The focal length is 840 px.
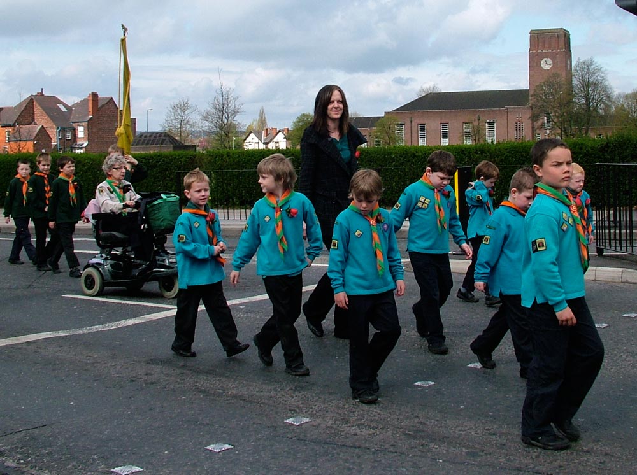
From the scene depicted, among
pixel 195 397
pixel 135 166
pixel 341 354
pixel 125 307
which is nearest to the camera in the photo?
pixel 195 397

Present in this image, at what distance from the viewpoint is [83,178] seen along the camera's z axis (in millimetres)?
26781

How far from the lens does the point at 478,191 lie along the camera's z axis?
29.4ft

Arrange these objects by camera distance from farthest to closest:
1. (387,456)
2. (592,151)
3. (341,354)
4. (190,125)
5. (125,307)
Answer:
(190,125)
(592,151)
(125,307)
(341,354)
(387,456)

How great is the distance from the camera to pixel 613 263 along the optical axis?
1201cm

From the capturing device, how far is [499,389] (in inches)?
224

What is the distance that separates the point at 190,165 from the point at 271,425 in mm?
21150

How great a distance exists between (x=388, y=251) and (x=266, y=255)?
0.94m

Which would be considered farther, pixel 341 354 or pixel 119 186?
pixel 119 186

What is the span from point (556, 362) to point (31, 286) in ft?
26.8

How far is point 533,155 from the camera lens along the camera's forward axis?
4605mm

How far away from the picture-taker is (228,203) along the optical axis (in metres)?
22.0

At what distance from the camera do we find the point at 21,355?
6.97 meters

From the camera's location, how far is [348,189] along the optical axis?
7445mm

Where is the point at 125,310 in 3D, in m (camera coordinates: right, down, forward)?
(-2.08, 0.78, 9.07)

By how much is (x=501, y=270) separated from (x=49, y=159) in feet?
29.5

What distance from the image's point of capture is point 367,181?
18.2 feet

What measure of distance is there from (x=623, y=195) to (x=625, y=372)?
22.9 feet

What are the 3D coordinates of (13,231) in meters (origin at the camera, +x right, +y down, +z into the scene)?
(-7.38, -0.15, 20.41)

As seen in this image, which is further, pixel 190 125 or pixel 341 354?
pixel 190 125

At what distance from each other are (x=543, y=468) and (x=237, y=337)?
12.8 feet

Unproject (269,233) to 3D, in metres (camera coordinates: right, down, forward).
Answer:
(-0.36, -0.03, 6.16)
